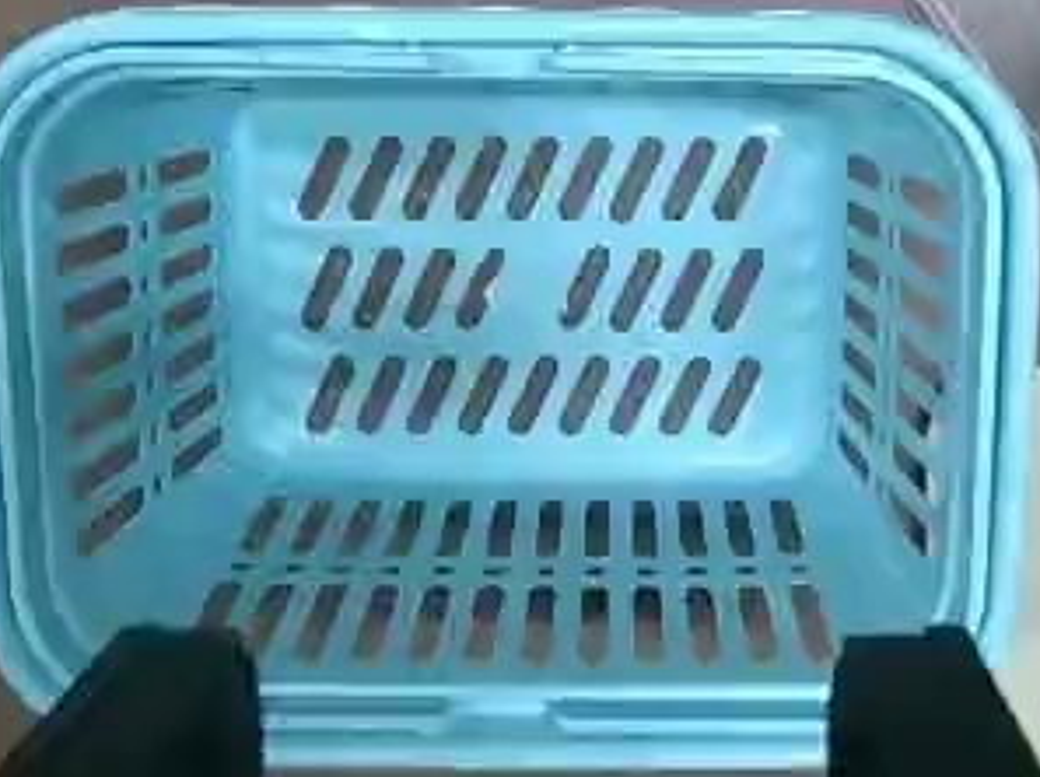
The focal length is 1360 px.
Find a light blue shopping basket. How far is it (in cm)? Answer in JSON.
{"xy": [534, 369], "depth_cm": 58.6}
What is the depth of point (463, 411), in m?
0.589
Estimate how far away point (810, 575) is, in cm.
50.7
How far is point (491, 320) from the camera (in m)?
0.582
